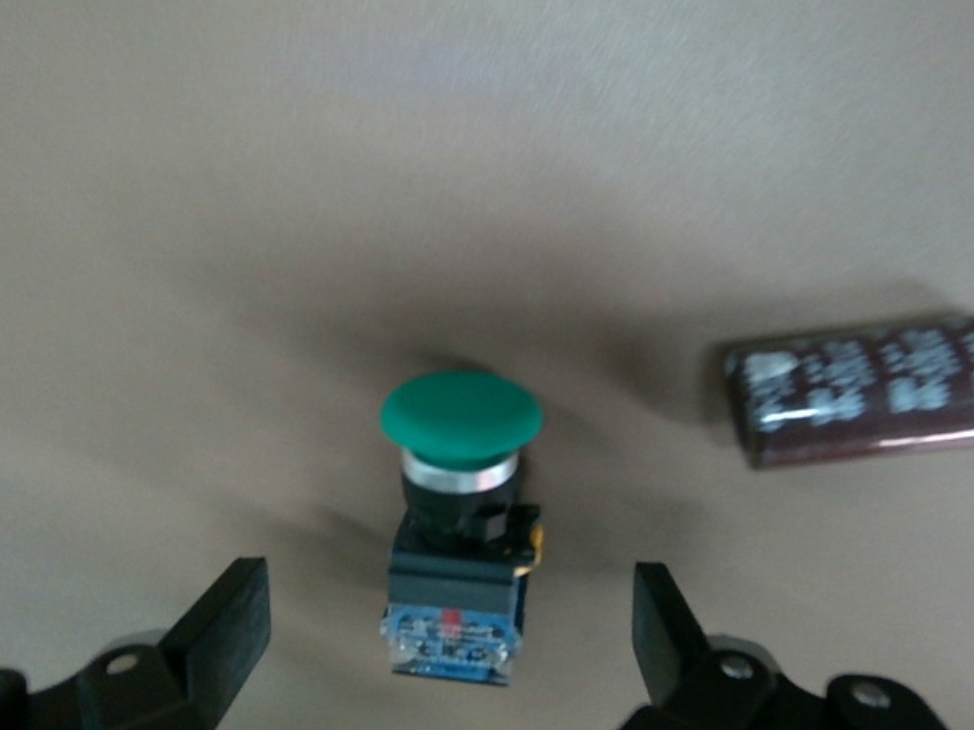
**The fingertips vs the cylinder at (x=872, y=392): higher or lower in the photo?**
Lower

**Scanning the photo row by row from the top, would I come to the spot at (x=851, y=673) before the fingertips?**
No

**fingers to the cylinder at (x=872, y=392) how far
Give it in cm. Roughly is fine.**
Around 11 centimeters

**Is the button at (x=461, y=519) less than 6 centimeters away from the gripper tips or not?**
Yes

